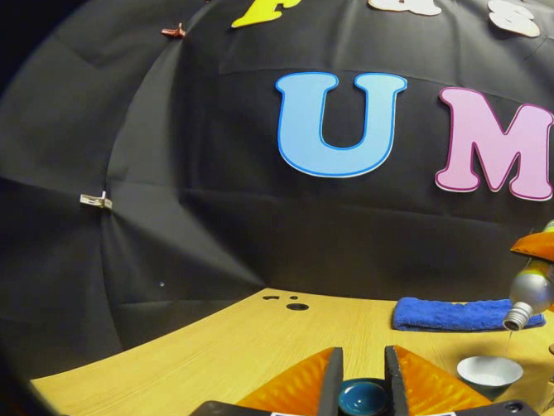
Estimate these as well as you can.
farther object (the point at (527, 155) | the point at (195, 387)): point at (527, 155)
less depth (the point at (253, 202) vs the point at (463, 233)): point at (463, 233)
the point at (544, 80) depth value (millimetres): 404
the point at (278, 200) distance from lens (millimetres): 679
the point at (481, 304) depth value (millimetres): 449
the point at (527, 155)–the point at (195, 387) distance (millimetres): 864
